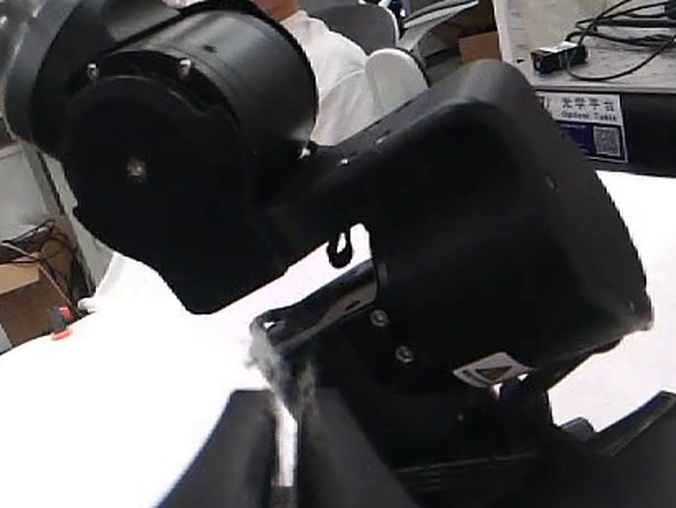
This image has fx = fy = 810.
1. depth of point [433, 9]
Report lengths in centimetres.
239.2 centimetres.
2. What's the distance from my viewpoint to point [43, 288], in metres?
2.277 metres.
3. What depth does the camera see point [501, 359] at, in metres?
0.186 metres.
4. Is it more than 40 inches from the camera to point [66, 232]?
Yes.
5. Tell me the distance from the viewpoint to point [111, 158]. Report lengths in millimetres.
202 millimetres.
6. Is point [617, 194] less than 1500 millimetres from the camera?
Yes.
